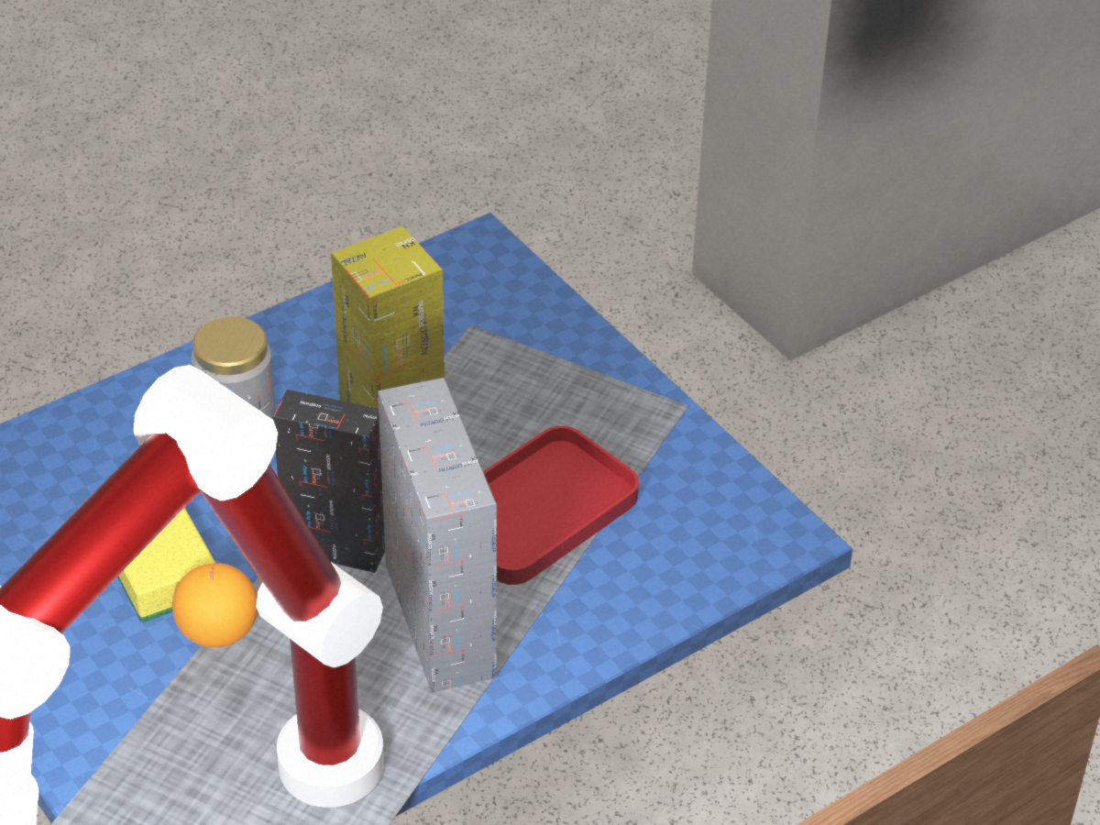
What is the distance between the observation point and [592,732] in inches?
118.42

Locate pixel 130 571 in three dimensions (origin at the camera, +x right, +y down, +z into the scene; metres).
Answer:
(-0.362, 0.137, 2.108)

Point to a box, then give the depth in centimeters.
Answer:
[334, 474], 208.7 centimeters

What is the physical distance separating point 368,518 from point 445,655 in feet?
0.50

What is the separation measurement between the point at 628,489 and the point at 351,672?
0.42 meters

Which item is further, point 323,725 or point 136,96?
point 136,96

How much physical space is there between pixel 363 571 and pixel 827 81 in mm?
1264

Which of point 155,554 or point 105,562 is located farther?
point 155,554

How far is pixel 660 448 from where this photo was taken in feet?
7.49

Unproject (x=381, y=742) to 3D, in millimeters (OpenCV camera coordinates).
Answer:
(-137, 268, 1985)

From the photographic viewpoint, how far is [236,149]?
12.584 ft

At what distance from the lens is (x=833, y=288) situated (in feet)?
11.33

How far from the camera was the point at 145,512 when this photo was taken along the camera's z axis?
1606mm

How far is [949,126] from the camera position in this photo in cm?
338.7

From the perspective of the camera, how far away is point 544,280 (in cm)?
245.2

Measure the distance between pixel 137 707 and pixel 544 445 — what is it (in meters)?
0.46

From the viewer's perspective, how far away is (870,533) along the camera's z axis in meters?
3.26

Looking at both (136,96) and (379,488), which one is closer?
(379,488)
